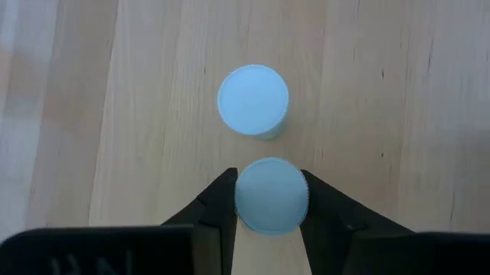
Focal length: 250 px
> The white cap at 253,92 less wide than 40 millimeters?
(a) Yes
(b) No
a
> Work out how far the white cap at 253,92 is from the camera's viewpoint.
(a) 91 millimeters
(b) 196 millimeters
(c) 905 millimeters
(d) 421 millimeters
a
